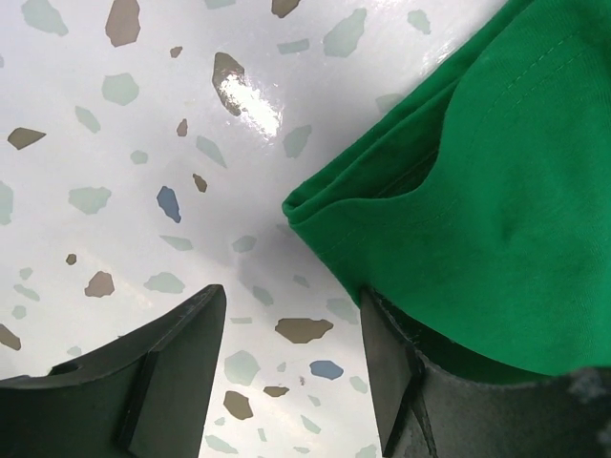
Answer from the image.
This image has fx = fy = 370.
> how far ahead along the gripper direction is the green cloth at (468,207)
[cm]
1.3
> The green cloth, relative to the gripper: left side or right side?
right
